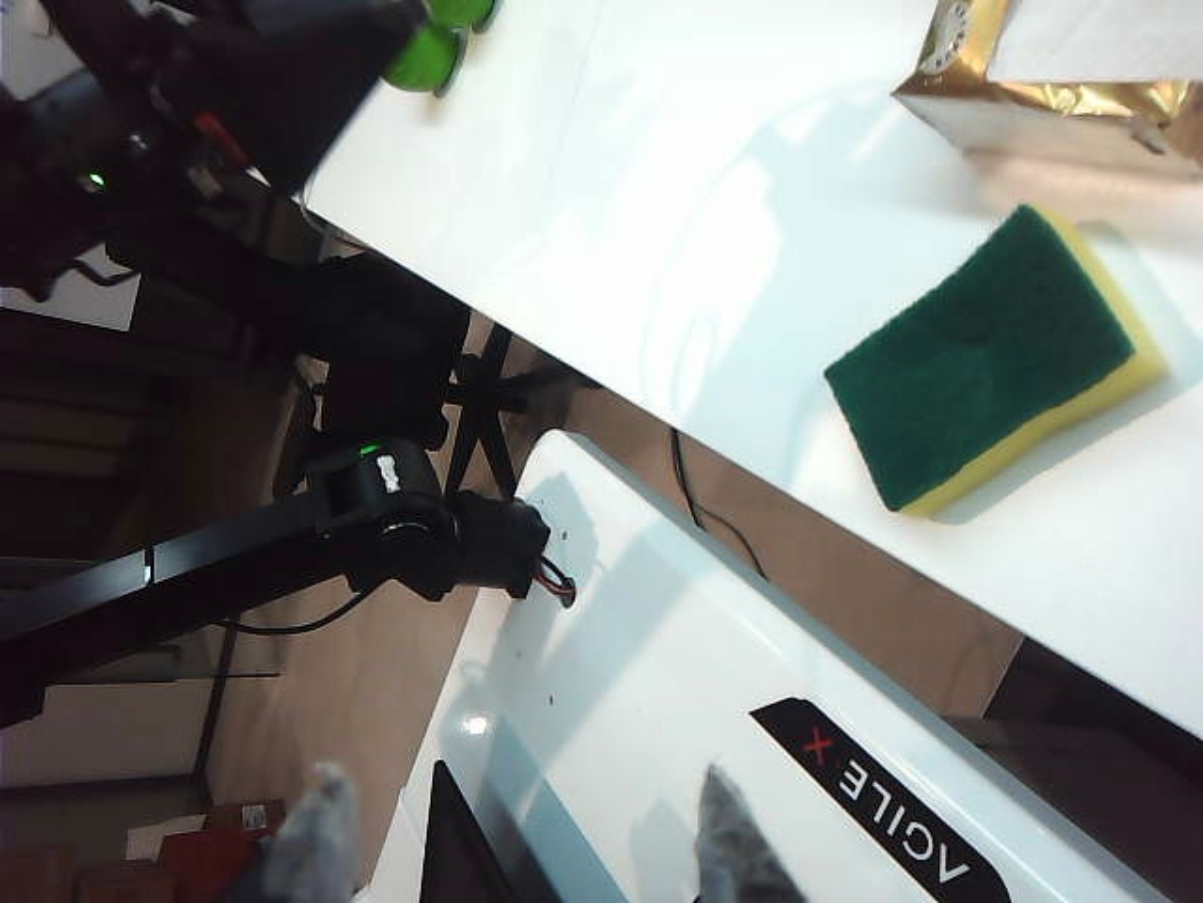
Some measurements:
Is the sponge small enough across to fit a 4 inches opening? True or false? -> true
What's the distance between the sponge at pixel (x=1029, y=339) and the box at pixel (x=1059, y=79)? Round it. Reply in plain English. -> The actual distance between the sponge at pixel (x=1029, y=339) and the box at pixel (x=1059, y=79) is close to 3 inches.
